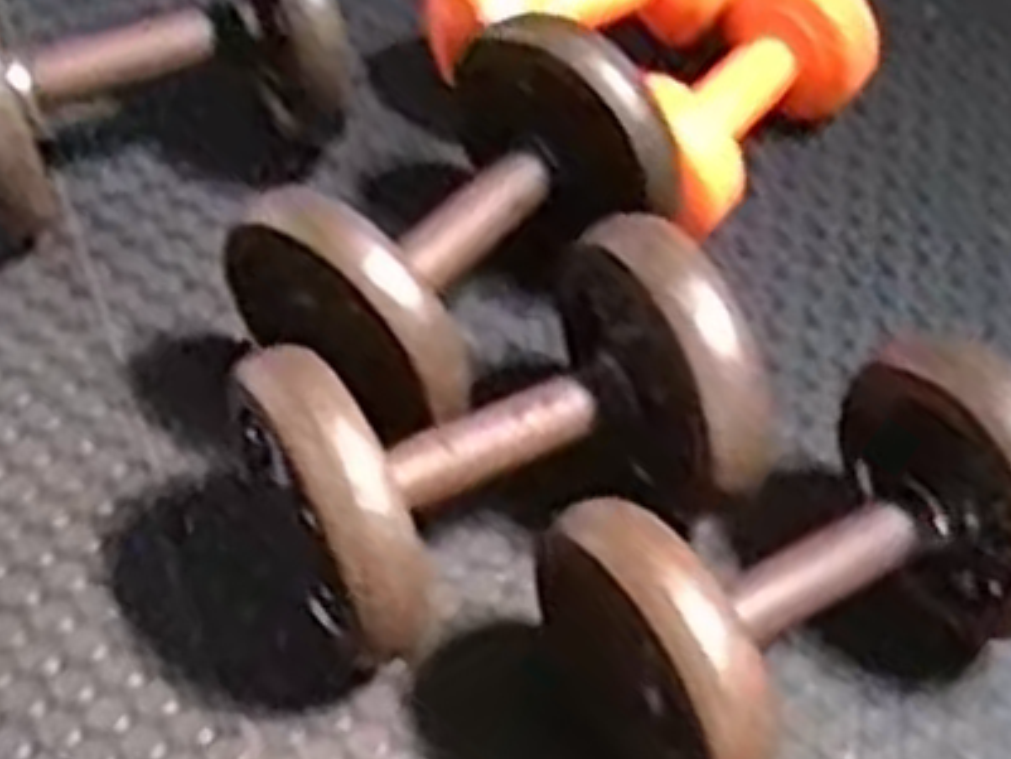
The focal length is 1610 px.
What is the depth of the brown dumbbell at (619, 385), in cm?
72.0
